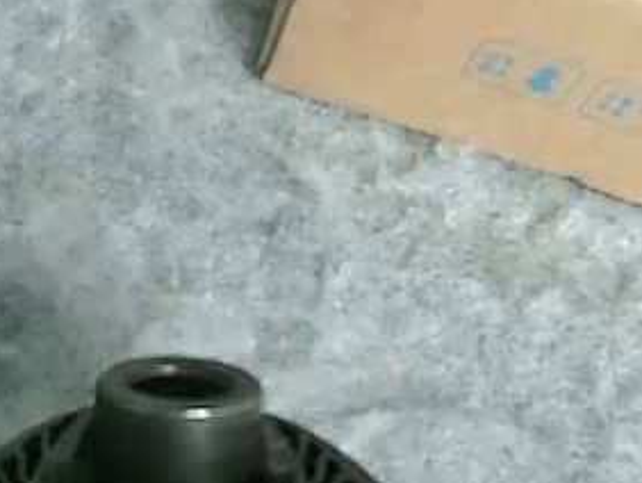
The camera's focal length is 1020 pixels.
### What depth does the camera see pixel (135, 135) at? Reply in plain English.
Depth: 191 millimetres.

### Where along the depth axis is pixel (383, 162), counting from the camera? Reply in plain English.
205 millimetres, roughly.

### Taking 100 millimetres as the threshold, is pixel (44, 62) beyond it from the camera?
Yes.

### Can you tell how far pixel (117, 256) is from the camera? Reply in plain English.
179 millimetres.

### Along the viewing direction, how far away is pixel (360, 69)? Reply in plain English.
Close to 194 millimetres.

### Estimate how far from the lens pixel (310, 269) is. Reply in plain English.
It's 190 millimetres away.

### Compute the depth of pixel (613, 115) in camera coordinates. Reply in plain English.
Roughly 195 millimetres from the viewpoint.

